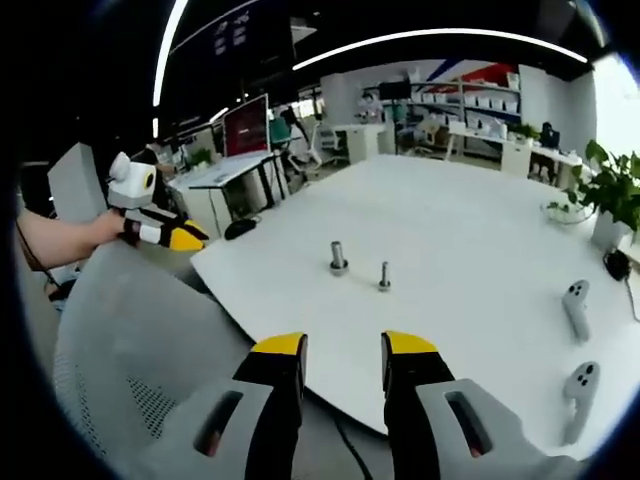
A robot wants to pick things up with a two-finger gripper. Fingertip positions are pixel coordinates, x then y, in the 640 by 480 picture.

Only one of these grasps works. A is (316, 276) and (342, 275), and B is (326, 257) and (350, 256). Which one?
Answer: B

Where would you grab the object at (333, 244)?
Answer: [[325, 260], [351, 253]]

